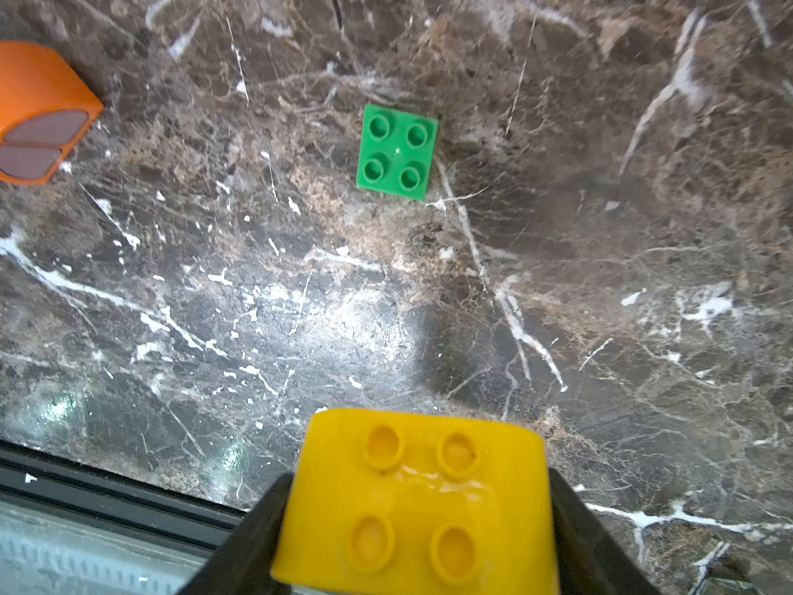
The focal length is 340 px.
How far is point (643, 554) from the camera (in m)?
0.267
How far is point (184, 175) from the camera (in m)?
0.192
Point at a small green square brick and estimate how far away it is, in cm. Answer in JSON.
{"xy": [396, 151], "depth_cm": 14.5}
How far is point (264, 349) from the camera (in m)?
0.226
